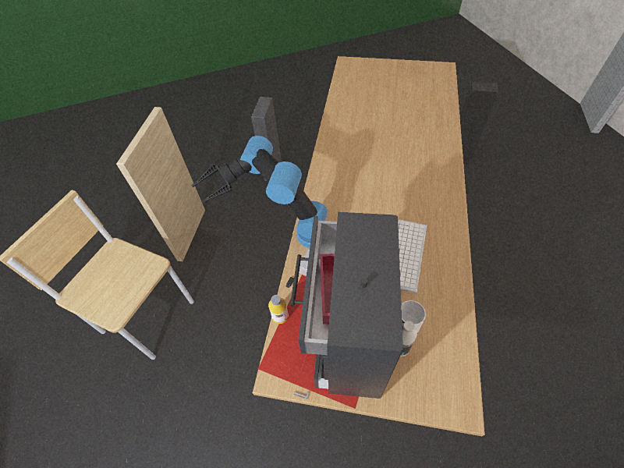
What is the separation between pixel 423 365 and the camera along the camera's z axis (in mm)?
1168

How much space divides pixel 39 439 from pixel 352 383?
1895 mm

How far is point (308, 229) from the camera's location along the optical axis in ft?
4.457

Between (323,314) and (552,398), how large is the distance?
174.8cm

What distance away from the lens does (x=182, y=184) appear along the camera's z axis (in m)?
2.406

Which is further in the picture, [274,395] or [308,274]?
[274,395]

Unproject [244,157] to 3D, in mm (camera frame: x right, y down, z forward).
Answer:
(-245, -279, 1369)

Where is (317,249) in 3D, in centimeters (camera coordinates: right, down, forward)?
(1.3, 4.1, 96.3)

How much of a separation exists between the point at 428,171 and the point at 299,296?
812 mm

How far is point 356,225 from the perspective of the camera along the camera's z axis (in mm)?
970

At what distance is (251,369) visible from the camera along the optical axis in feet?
6.904

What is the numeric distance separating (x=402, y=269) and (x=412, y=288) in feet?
0.265

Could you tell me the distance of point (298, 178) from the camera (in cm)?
125.5

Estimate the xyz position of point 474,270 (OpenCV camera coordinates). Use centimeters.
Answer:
(103.9, 23.2, 241.0)

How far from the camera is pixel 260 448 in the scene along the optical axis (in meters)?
1.874

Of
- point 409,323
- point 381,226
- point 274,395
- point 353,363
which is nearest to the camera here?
point 353,363

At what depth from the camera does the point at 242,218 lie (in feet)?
8.983

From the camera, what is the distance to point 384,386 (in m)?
1.004

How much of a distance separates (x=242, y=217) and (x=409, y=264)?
1646 millimetres

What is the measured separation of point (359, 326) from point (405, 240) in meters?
0.682

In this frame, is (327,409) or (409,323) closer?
(409,323)

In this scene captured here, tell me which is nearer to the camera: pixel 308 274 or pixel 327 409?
pixel 308 274

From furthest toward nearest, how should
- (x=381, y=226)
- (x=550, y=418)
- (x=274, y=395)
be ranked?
(x=550, y=418), (x=274, y=395), (x=381, y=226)
